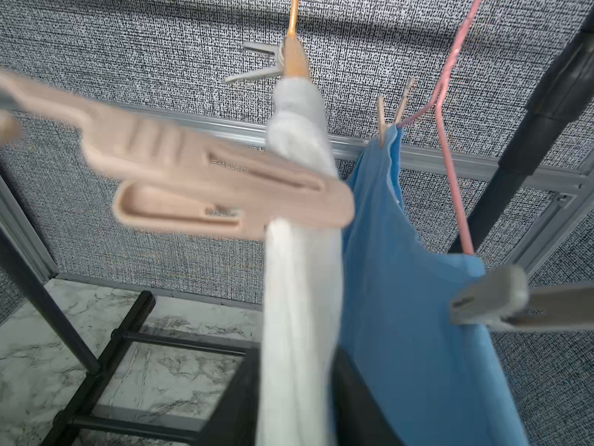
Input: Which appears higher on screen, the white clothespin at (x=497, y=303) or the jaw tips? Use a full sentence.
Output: In the photo, the white clothespin at (x=497, y=303) appears higher than the jaw tips.
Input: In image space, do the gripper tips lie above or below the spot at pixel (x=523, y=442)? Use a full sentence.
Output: The gripper tips appear above the spot at pixel (x=523, y=442) in the image.
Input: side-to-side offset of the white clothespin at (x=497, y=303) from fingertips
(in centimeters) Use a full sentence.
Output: The off-center distance of the white clothespin at (x=497, y=303) from the gripper centerline is 7.3 cm to the right.
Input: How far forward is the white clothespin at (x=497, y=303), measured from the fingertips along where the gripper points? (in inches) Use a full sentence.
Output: Along the gripper's pointing direction, the white clothespin at (x=497, y=303) lies ahead of the fingertips by 0.3 in.
